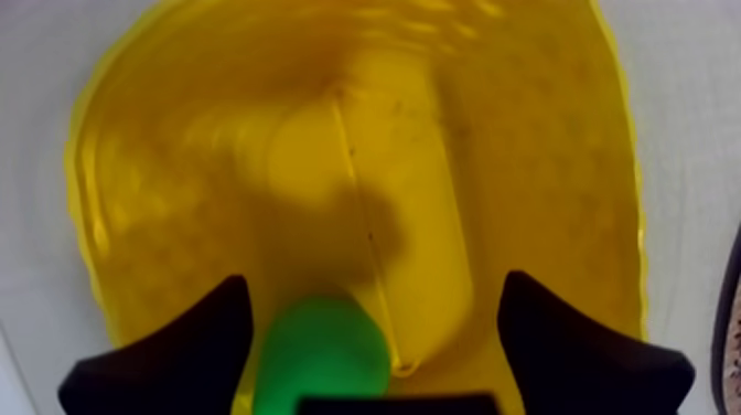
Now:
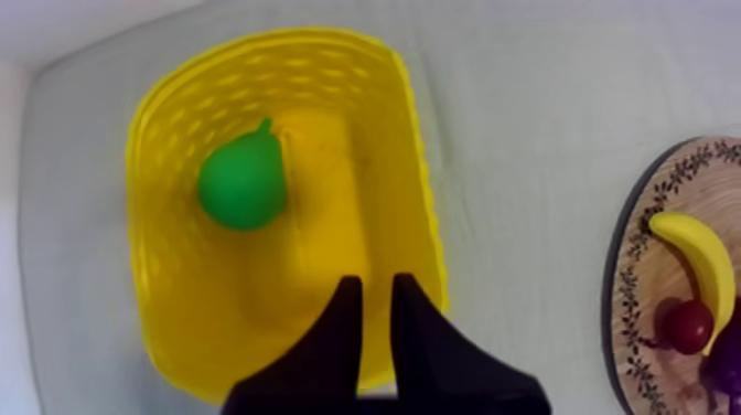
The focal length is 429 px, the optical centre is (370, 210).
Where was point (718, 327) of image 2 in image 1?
out of view
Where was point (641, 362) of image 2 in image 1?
out of view
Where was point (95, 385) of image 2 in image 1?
out of view
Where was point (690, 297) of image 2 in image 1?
out of view
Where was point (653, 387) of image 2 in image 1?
out of view
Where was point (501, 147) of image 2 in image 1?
[636, 109]
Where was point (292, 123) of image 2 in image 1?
[348, 72]
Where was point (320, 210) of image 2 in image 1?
[402, 210]
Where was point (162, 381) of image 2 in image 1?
out of view
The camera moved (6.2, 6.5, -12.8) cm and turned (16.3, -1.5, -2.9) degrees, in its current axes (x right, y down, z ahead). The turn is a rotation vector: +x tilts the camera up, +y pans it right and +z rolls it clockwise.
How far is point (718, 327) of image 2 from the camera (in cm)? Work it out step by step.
Same point in image 1: out of view, so can't triangulate
Depth by eye ≈ 29.3 cm
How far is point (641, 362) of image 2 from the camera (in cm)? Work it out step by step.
Same point in image 1: out of view, so can't triangulate
Depth by eye ≈ 30.9 cm
